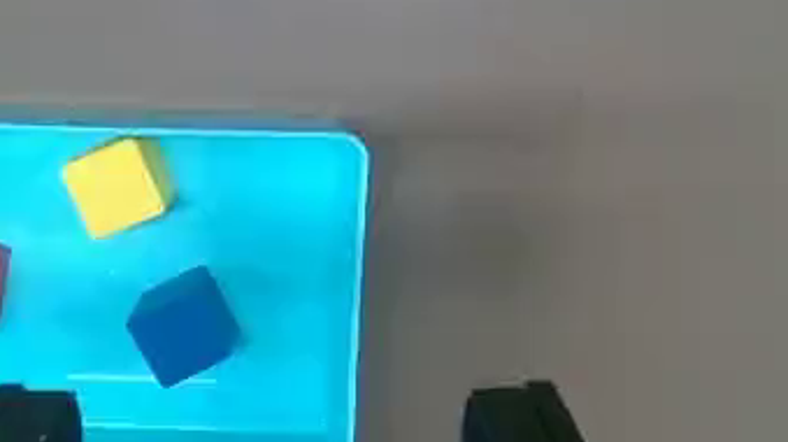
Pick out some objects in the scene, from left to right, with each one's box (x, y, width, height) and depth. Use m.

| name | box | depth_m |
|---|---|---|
| yellow cube | [60, 137, 112, 100] | 0.529 |
| blue cube | [128, 265, 111, 121] | 0.546 |

